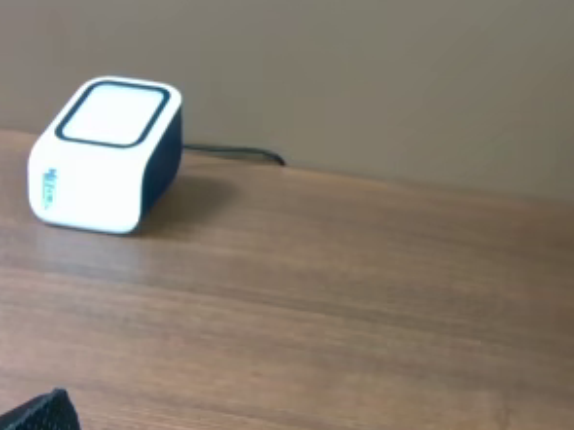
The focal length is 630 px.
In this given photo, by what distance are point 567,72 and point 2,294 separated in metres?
0.484

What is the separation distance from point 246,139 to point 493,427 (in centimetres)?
39.4

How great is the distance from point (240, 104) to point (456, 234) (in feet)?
0.814

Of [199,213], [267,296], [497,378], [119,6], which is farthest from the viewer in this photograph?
[119,6]

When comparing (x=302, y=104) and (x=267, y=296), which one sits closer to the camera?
(x=267, y=296)

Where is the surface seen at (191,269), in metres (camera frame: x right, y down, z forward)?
(-0.066, 0.039, 0.472)

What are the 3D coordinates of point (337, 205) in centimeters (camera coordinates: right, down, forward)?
(4.8, -0.9, 57.4)

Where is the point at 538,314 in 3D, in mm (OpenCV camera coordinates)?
(179, 71, 432)

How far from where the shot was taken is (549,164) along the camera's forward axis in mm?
585

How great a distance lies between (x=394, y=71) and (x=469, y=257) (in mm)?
194

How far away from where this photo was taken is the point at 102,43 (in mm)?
633

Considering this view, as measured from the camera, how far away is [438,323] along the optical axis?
42.1 centimetres

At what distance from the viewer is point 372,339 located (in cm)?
40.5

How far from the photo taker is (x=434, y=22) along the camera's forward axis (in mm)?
550

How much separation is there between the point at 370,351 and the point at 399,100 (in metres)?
0.282

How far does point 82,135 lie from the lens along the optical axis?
51.3 centimetres

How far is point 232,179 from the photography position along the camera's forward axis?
24.09 inches

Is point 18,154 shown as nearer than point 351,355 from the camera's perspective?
No

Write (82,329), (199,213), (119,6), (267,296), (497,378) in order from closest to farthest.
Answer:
(497,378) → (82,329) → (267,296) → (199,213) → (119,6)

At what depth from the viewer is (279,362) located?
1.262 feet

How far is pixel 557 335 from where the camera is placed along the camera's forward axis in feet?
1.351

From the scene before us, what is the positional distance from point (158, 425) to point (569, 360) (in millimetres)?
251
